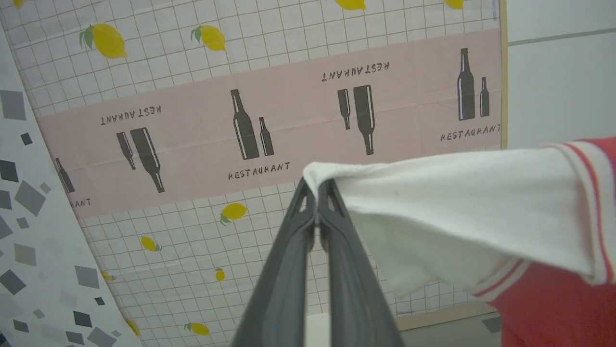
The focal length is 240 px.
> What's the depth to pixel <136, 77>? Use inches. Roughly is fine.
22 inches
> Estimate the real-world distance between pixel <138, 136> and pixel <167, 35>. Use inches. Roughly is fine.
10 inches
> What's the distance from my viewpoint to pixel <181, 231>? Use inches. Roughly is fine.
26 inches
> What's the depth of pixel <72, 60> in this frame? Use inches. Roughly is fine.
21 inches
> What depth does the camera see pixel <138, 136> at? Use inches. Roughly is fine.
23 inches
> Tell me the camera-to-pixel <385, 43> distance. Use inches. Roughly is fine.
22 inches
